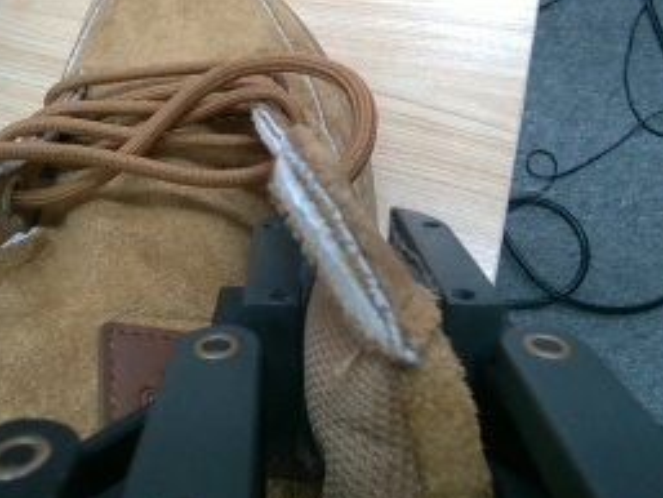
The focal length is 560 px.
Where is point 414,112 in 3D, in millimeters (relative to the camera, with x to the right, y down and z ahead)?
(35, -59, 243)

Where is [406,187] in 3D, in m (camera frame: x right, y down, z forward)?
(0.030, -0.025, 0.231)

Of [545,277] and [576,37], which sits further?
[576,37]

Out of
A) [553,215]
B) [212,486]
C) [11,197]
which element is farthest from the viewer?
[553,215]

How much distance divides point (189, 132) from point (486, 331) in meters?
0.11

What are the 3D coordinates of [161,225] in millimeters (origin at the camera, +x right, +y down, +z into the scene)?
(-47, -6, 152)

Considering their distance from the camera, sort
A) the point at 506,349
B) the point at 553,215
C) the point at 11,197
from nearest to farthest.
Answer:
the point at 506,349 → the point at 11,197 → the point at 553,215

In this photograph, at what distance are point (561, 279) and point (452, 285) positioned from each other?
895 millimetres

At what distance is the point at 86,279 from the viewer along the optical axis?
136 mm

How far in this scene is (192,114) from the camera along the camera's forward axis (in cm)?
15.5

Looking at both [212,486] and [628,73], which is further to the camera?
[628,73]

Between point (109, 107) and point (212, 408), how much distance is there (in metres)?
0.12

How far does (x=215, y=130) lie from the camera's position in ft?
0.53

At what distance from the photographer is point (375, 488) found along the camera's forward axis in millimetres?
65

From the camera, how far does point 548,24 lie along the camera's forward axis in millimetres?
1064

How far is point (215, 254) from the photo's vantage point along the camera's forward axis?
14.9 centimetres

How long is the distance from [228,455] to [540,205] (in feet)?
3.17

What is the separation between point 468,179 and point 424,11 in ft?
0.30

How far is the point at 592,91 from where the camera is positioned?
101.3 centimetres

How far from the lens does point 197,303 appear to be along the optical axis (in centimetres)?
13.6

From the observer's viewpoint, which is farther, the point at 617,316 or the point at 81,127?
the point at 617,316

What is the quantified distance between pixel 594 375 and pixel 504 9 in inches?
9.31

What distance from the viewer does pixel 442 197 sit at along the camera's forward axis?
0.751 ft
